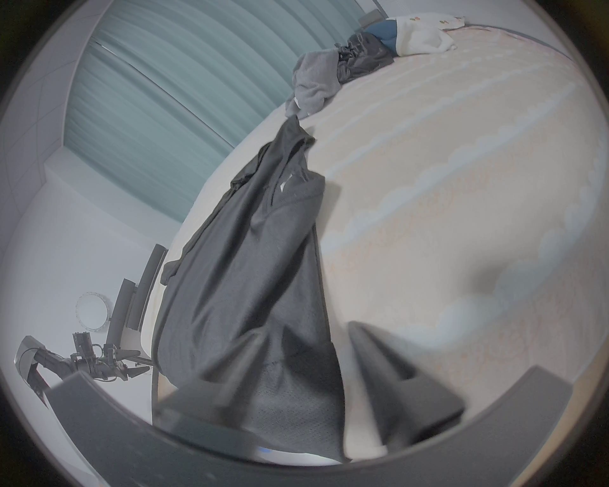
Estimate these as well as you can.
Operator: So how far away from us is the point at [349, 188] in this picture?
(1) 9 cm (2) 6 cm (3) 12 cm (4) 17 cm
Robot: (3) 12 cm
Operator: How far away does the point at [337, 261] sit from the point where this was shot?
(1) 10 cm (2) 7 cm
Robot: (1) 10 cm
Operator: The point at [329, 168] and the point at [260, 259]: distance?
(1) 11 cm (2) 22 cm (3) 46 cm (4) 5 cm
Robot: (1) 11 cm
